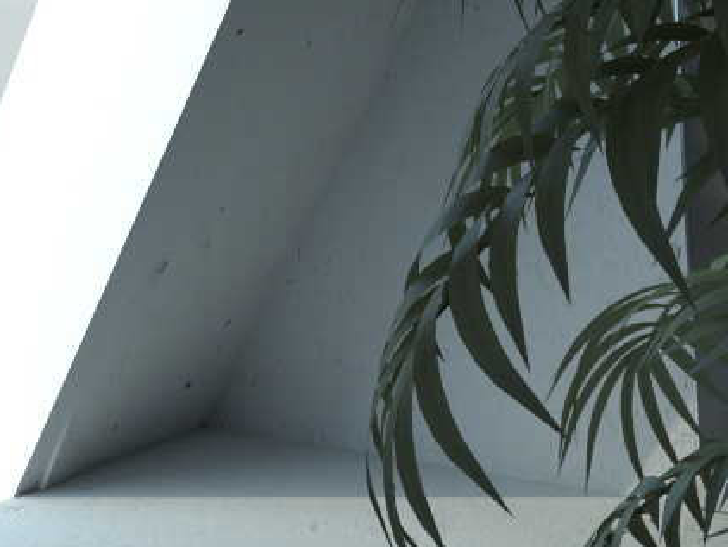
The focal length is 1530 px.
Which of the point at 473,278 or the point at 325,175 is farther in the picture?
the point at 325,175

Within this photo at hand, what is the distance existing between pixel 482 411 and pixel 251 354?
506 millimetres

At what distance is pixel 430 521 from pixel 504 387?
61mm

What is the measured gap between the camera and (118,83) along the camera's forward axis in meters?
2.22

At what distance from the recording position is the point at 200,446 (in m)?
2.76

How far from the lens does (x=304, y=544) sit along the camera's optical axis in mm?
2236

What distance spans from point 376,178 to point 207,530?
624 millimetres

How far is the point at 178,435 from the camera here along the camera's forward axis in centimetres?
284

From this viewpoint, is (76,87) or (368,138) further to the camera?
(368,138)

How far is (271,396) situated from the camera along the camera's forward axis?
277cm

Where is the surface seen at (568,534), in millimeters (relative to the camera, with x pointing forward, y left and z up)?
(2191, -290, -367)

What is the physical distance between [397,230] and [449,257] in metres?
1.86

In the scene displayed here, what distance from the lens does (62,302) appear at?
2391 mm

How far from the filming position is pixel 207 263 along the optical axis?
2489 millimetres

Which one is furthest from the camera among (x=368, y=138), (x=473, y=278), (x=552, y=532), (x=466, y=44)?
(x=368, y=138)

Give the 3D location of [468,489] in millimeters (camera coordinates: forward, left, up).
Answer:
(2416, -164, -335)

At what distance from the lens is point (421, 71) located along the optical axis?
242 cm

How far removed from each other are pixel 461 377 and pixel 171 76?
701mm

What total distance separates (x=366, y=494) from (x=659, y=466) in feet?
1.52

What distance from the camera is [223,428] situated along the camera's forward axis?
9.39 feet

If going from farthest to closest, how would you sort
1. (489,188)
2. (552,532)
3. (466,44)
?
(466,44) > (552,532) > (489,188)

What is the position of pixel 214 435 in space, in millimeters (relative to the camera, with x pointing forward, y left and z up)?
(2820, 269, -292)

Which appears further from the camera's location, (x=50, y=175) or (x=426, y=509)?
(x=50, y=175)
